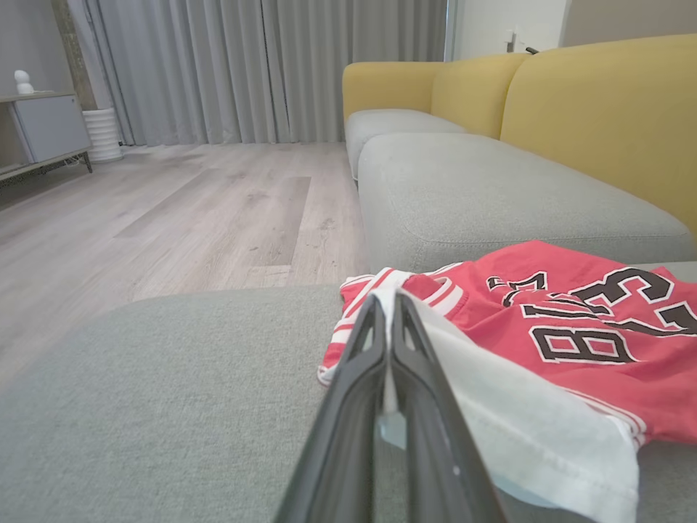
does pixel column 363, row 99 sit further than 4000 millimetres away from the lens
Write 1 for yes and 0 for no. 0
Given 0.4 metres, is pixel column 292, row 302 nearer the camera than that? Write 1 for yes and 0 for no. 1
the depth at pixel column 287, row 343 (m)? 0.278 metres
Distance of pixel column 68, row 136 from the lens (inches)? 89.6 inches
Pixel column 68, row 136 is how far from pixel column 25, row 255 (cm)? 128.4 centimetres
